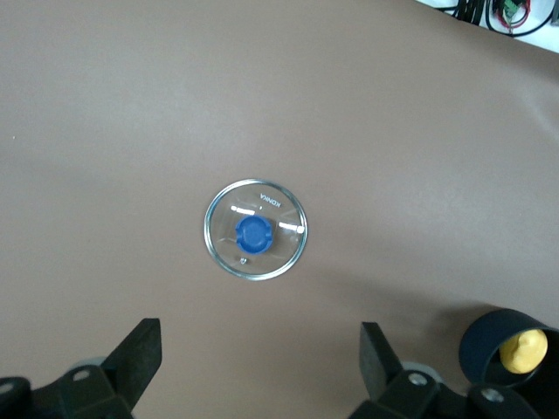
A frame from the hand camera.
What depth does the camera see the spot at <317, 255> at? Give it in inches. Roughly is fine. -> 23
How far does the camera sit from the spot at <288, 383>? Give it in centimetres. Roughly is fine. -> 61
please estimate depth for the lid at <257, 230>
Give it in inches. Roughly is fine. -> 20
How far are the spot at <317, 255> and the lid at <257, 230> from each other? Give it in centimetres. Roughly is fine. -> 13
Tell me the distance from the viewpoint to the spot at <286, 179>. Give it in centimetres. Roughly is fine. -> 57
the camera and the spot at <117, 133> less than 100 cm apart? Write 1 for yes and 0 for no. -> 1
